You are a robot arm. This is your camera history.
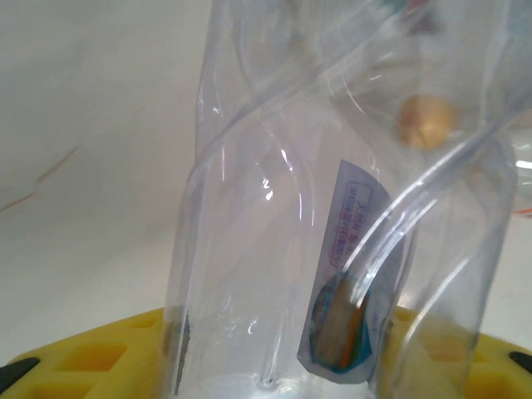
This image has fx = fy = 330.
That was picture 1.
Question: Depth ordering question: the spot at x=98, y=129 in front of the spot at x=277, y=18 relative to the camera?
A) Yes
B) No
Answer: A

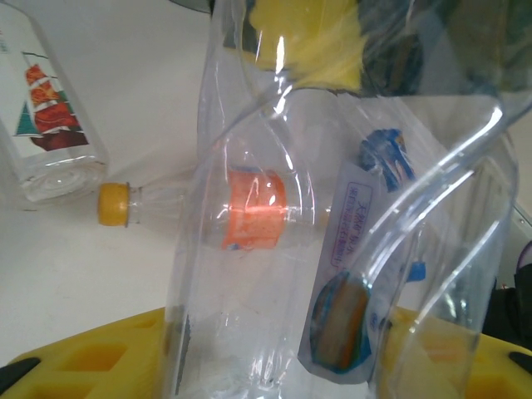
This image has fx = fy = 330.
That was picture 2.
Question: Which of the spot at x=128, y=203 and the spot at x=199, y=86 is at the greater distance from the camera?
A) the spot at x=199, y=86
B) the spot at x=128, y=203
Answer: A

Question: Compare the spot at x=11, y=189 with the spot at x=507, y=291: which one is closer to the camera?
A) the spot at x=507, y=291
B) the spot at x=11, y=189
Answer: B

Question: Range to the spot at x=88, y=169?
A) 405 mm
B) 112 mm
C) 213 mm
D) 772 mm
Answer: C

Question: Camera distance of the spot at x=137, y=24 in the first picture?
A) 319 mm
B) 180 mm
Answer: B

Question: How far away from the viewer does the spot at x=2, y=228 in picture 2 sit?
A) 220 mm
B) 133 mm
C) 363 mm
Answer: A

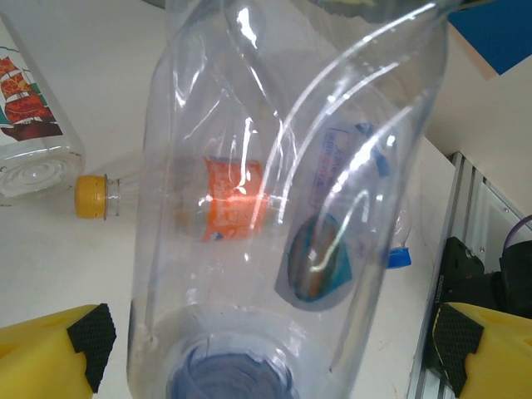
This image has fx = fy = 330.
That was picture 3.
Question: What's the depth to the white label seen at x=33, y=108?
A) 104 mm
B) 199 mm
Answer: B

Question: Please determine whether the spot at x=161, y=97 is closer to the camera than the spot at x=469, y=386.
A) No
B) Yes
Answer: A

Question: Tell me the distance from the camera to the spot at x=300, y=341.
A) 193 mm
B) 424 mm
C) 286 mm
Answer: C

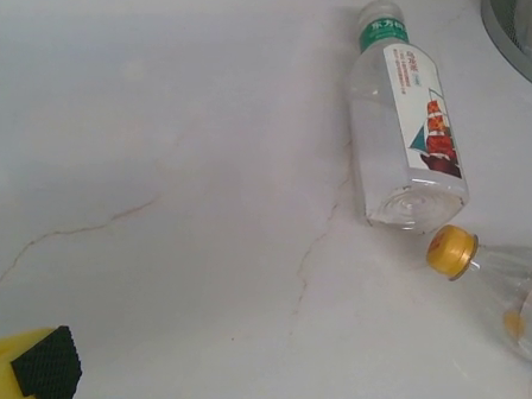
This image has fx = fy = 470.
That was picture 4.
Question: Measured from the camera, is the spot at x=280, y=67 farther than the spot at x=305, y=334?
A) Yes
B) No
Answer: A

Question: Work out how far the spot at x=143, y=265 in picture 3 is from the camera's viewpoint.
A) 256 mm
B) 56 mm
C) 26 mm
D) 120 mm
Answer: A

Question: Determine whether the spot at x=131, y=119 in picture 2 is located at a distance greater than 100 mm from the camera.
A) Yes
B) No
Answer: A

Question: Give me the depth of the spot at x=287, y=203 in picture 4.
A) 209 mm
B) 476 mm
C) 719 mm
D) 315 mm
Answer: D

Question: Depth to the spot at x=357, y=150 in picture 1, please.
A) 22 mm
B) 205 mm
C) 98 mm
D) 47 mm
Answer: B

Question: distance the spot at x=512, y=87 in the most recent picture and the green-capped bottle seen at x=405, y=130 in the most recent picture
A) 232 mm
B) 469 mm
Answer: A

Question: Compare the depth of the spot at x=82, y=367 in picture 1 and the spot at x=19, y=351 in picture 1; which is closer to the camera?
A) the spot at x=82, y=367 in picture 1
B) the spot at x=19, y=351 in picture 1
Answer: A

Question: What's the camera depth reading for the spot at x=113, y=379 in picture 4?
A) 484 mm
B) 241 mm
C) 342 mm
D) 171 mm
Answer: B

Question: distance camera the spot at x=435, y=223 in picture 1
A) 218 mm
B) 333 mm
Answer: A

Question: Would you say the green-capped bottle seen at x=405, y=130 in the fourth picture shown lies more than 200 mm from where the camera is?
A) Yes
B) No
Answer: A

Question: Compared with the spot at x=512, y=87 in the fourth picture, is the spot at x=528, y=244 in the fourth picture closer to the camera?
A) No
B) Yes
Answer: B

